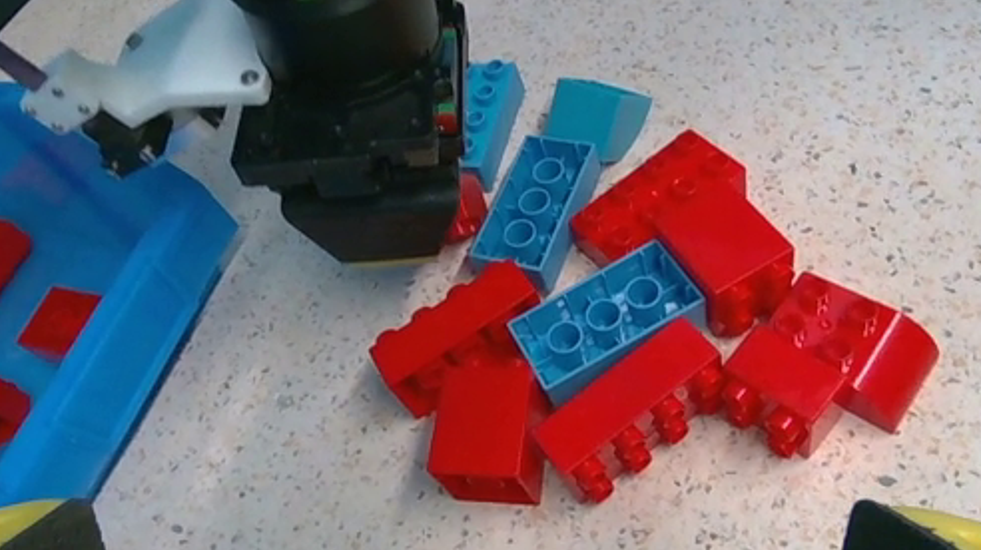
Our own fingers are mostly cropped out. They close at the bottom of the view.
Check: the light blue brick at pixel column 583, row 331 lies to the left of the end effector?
no

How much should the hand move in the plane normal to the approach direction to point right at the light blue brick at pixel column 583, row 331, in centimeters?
3.9 cm right, then 7.3 cm down

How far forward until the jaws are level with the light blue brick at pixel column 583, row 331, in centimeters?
around 16.6 cm

